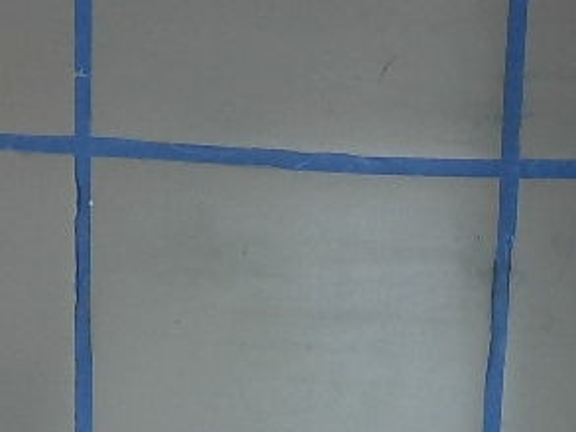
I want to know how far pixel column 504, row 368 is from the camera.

19.6 inches

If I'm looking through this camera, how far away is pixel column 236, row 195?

20.5 inches

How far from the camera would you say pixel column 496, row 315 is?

19.6 inches

